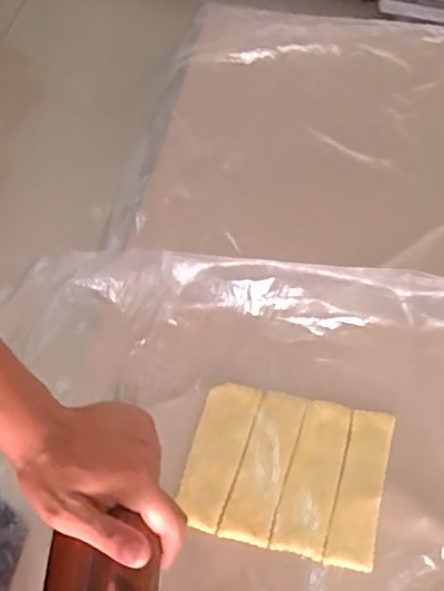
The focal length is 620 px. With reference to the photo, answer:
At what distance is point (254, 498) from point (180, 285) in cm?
24.5

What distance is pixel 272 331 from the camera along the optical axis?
693 millimetres

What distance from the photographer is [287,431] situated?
641mm

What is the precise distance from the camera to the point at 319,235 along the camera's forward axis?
80.7 centimetres

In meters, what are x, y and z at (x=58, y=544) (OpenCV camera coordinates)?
(-0.110, 0.168, 0.402)

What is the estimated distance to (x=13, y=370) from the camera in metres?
0.452

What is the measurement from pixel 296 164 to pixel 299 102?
124 mm

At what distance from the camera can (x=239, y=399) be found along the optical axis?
658 millimetres

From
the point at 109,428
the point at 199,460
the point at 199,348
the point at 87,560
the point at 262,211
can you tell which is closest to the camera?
the point at 87,560

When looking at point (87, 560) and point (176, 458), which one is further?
point (176, 458)

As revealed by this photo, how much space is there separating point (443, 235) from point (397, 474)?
0.325 meters

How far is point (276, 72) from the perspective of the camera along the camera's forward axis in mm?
965

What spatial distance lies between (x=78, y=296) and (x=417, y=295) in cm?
37.1

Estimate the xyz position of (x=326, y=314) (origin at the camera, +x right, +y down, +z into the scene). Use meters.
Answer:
(0.117, 0.024, 0.699)

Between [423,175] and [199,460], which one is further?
[423,175]

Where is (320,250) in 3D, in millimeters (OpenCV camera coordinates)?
(125, -52, 799)

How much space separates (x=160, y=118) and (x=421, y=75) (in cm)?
38.8

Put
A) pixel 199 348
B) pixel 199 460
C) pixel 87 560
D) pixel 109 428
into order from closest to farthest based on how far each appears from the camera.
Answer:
pixel 87 560 < pixel 109 428 < pixel 199 460 < pixel 199 348

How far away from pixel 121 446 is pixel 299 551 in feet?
0.822

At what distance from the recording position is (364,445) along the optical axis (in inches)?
25.10

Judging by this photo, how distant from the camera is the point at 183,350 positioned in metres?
0.695

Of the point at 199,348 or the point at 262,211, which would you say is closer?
the point at 199,348

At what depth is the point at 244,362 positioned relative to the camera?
68.9 cm
